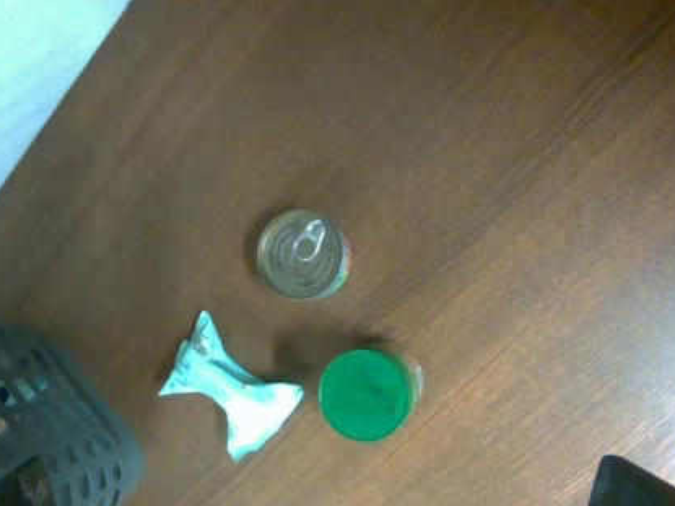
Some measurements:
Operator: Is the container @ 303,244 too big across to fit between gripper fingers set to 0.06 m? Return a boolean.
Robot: true
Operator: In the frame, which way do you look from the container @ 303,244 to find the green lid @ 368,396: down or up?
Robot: down
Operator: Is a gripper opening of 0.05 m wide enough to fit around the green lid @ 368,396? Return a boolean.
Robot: false
